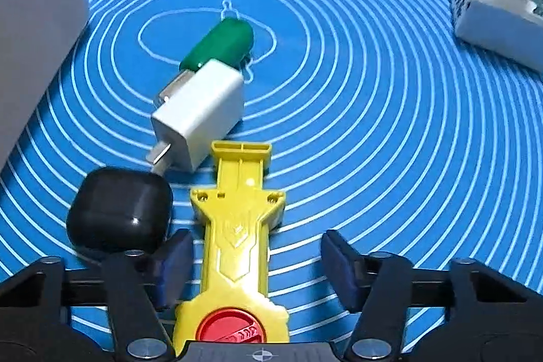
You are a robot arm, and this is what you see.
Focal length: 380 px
Before the grasp: does the white charger at column 201, row 113 fit within a 0.013 metres grip aperture?

no

In the actual world, the tissue box at column 518, row 23 is how far from the white charger at column 201, row 113?

0.243 metres

Need the farther of the white charger at column 201, row 113 and the tissue box at column 518, row 23 from the camera.

the tissue box

